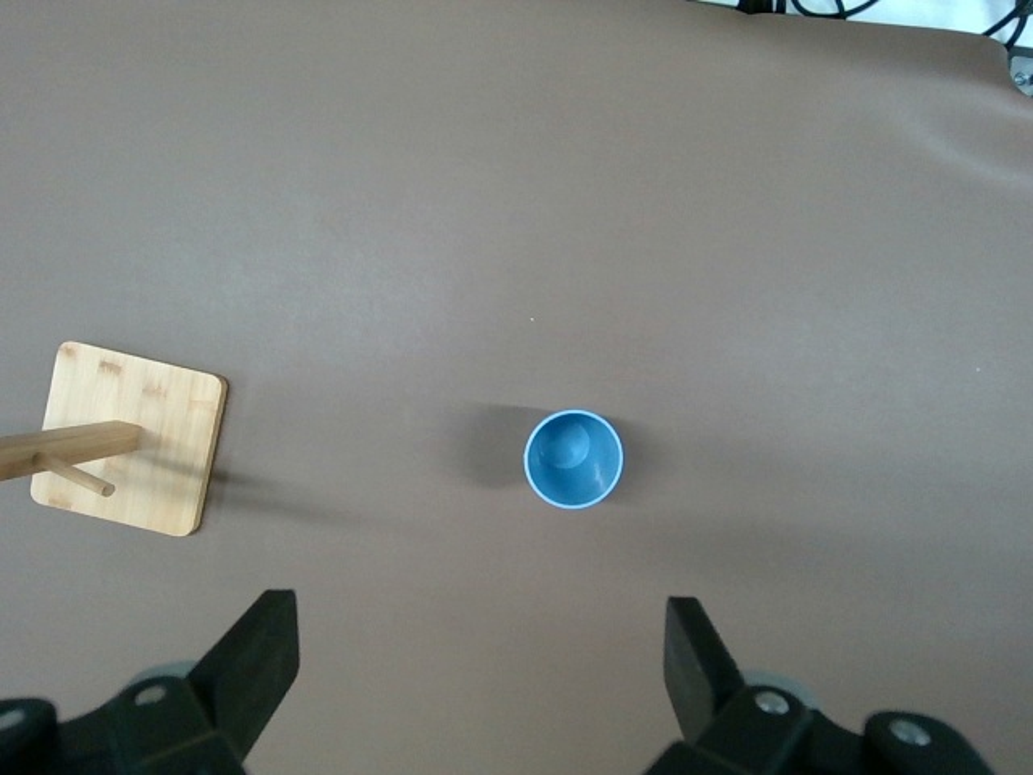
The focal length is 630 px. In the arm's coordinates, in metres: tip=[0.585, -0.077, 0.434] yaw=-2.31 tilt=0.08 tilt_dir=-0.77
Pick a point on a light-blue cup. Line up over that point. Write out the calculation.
Light-blue cup: pixel (572, 452)
Going straight down, the gripper lands at: (511, 455)
Offset right in the picture ~ 0.058 m
Offset up in the picture ~ 0.002 m
Picture right, in the arm's axes = (cos(yaw), sin(yaw)) = (cos(-2.31), sin(-2.31)) = (-0.674, -0.739)
Picture up, in the arm's axes = (-sin(yaw), cos(yaw)) = (0.739, -0.674)
Move = offset right * picture right + offset up * picture up = 0.058 * (-0.674, -0.739) + 0.002 * (0.739, -0.674) = (-0.038, -0.044) m
New position = tip + move = (0.585, -0.077) + (-0.038, -0.044) = (0.547, -0.121) m
Length of the move = sqrt((-0.038)**2 + (-0.044)**2) = 0.058 m
Lined up before the move (within 0.02 m)? 0.058 >= 0.02, so no
